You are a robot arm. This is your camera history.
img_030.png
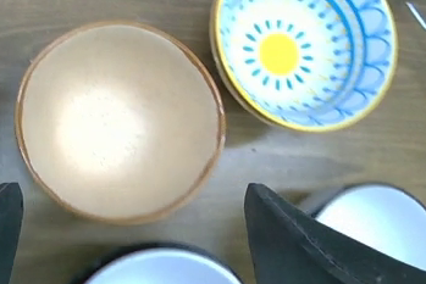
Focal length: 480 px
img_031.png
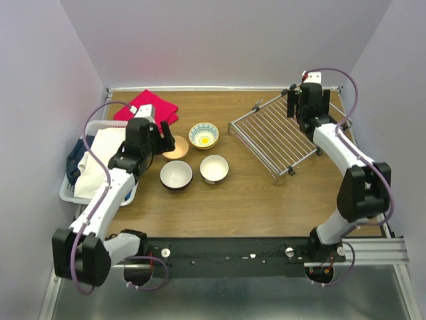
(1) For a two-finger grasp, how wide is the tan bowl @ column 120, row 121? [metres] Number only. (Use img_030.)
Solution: 0.113
